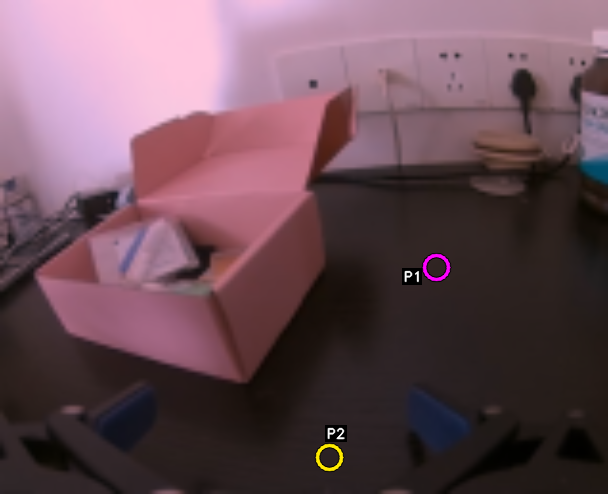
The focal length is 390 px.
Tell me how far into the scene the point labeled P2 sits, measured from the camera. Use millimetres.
about 141 mm
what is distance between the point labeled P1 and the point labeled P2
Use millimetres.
about 155 mm
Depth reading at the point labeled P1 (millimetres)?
about 254 mm
